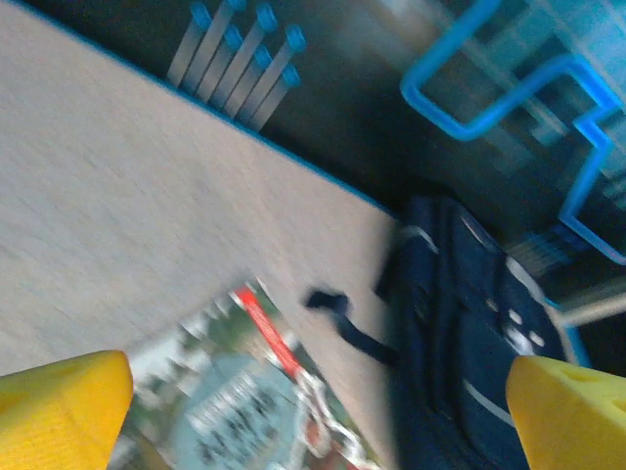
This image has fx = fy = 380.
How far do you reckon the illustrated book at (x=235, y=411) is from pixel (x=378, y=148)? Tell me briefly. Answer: roughly 37.2 cm
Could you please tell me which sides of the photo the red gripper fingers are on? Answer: They're at the lower left and right, but yellow, not red.
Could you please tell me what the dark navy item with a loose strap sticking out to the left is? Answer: It appears to be a fabric bag.
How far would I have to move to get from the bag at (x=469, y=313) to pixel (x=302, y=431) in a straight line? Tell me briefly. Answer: It's about 24.0 cm.
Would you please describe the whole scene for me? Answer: This is a blurry, tilted view of a pale beige surface with a bag and a colorful illustrated book or magazine on it. Along the top is a dark area with bright blue edging and line patterns. Two gripper fingers show at the lower left and right edges.
